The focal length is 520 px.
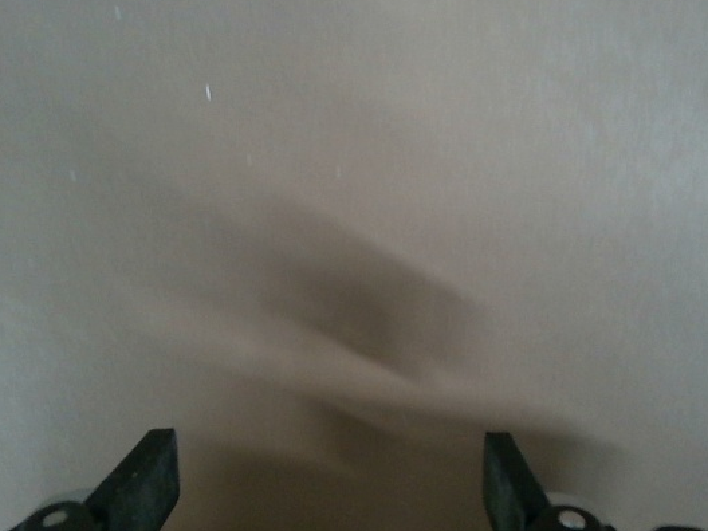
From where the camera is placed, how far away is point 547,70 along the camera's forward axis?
0.151m

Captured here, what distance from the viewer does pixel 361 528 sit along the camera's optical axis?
22.8 cm

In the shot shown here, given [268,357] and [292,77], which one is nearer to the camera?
[292,77]

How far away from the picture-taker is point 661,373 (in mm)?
184

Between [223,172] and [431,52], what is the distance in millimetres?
77

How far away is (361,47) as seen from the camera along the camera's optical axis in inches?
6.11

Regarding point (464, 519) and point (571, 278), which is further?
point (464, 519)

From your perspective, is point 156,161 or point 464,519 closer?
point 156,161

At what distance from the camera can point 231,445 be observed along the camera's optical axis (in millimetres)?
218

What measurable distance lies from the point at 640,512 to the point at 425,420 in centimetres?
9.7

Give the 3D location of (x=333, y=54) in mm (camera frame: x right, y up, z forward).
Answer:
(-6, 64, 157)

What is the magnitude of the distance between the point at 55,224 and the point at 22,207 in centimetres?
1.3

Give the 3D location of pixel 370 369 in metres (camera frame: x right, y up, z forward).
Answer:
(0.006, -0.039, 0.197)

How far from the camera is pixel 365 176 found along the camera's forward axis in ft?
0.556

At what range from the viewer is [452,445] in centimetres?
20.6

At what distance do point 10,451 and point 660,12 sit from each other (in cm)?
29.8

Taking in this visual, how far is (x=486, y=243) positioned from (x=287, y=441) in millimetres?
115

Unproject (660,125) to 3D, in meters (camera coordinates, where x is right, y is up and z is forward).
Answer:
(0.092, 0.042, 0.153)

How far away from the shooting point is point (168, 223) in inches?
7.22

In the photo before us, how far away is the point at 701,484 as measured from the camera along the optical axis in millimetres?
199
